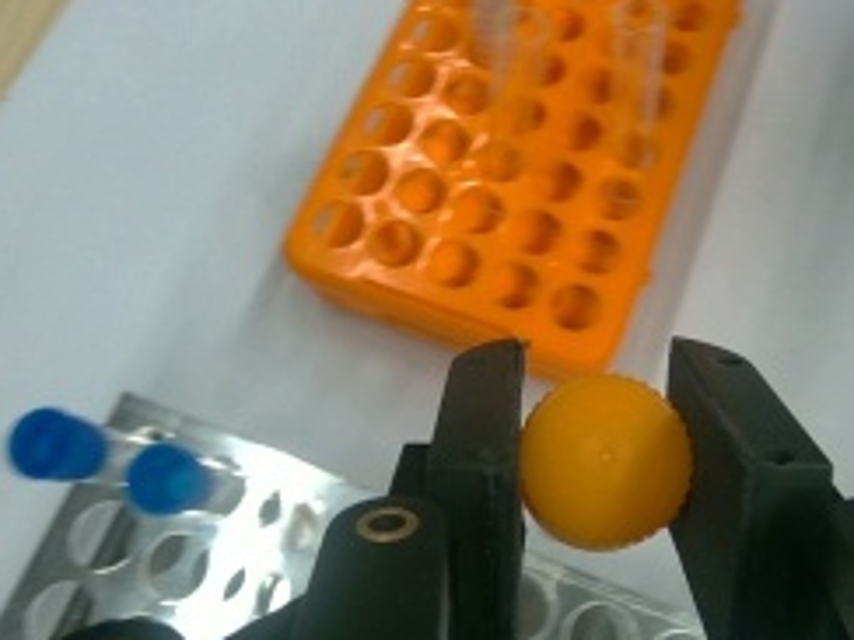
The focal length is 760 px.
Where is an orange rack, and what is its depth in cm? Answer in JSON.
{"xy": [477, 232], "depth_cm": 27.6}
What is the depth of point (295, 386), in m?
0.30
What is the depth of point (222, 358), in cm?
30.7
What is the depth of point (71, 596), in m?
0.21
